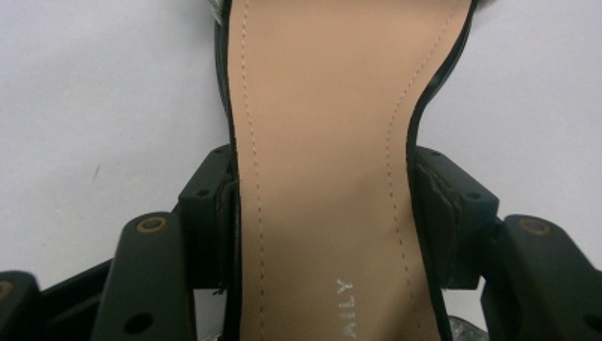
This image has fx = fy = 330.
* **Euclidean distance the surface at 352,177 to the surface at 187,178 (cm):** 6.0
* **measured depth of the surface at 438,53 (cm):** 8.9
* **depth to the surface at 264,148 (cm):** 8.1
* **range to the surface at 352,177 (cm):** 8.1
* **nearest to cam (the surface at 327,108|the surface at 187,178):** surface at 327,108
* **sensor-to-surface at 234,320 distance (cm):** 7.2
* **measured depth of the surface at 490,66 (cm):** 13.0
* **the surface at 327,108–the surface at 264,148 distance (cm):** 1.9
